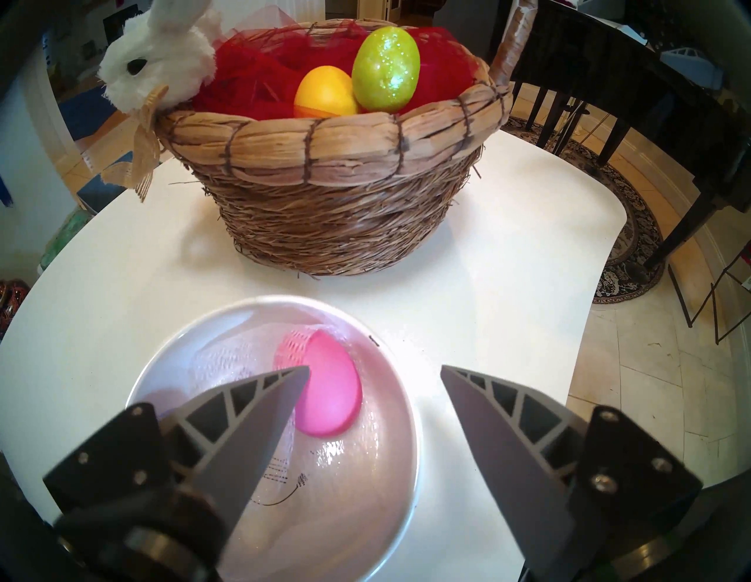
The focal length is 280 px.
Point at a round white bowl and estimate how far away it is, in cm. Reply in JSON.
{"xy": [401, 479], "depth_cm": 11.0}
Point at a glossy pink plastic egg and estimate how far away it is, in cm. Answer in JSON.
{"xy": [330, 397], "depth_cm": 12.9}
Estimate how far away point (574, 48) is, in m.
0.668
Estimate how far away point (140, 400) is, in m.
0.119
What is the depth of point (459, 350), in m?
0.195
